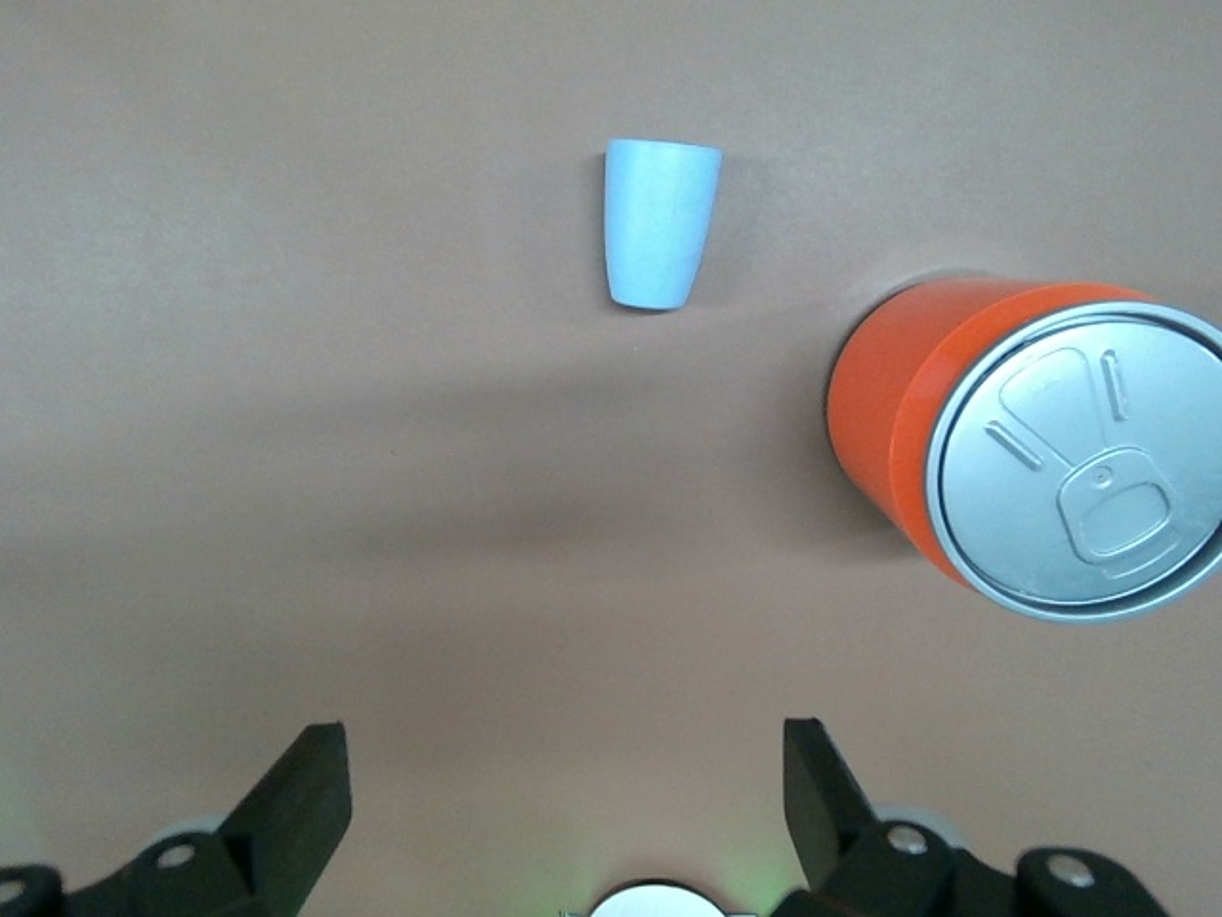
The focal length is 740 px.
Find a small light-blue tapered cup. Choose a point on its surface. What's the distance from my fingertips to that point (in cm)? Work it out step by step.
Where the fingertips would meet: at (567, 730), depth ≈ 16.4 cm
Small light-blue tapered cup: at (659, 180), depth ≈ 47.9 cm
Ahead = object depth - fingertip depth = 47.9 - 16.4 = 31.5 cm
Right of the fingertips ≈ 3.9 cm
Down from the fingertips ≈ -24.2 cm
Straight-line distance = √(ahead² + right² + down²) = √(31.5² + 3.9² + (-24.2)²) = 39.9 cm
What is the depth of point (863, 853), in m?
0.10
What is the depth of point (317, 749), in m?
0.14
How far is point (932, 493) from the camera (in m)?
0.37
